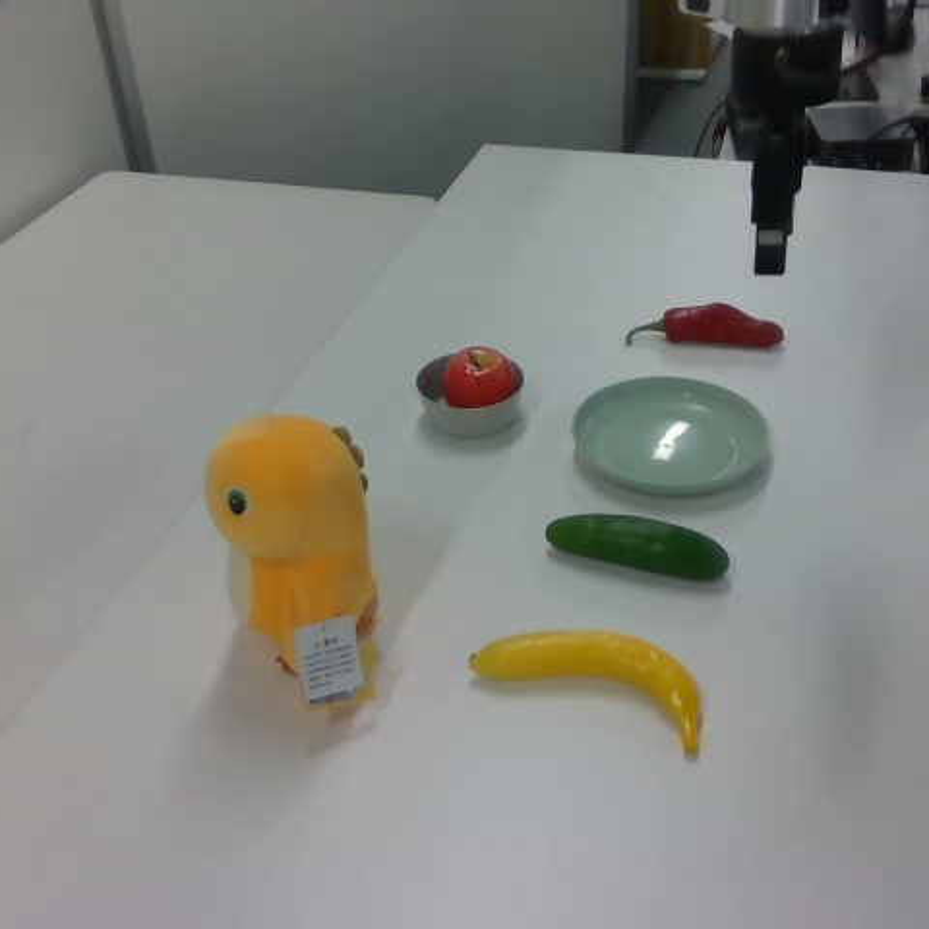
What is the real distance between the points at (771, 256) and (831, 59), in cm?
13.7
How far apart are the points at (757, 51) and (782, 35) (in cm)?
1.8
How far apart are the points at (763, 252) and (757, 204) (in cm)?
4.4
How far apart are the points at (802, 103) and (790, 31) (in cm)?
4.8
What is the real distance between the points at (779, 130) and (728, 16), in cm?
8.5
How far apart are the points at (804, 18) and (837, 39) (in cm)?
4.0
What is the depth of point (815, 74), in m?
0.81
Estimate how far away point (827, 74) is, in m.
0.81
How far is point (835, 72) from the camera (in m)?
0.82
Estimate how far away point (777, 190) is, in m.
0.81
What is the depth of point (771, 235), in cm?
84.2
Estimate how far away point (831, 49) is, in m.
0.80
